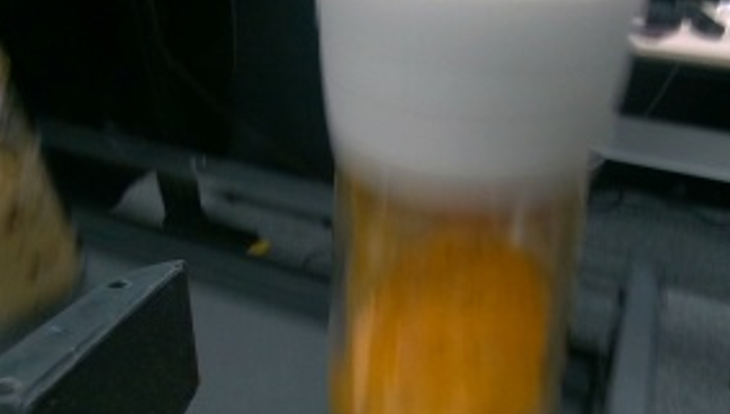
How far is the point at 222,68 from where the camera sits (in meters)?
1.768

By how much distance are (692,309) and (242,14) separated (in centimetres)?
158.8

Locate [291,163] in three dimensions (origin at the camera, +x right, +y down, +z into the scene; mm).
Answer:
(-237, -142, 1890)

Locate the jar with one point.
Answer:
(471,253)

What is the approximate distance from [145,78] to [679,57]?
134.2cm

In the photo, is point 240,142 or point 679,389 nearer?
point 679,389

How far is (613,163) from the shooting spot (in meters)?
2.122

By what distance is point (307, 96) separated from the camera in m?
1.739

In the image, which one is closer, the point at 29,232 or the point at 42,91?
the point at 29,232

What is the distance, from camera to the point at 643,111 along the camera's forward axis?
183.2 cm

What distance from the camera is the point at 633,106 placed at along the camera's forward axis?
1861 mm

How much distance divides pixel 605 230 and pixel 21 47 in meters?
1.797

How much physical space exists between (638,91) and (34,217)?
6.502ft

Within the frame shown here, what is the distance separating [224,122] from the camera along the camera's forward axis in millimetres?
1873

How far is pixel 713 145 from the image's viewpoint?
169.0 cm

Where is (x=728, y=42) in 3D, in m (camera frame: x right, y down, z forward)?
(0.867, -0.393, 1.282)

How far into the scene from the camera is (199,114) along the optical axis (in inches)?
68.80
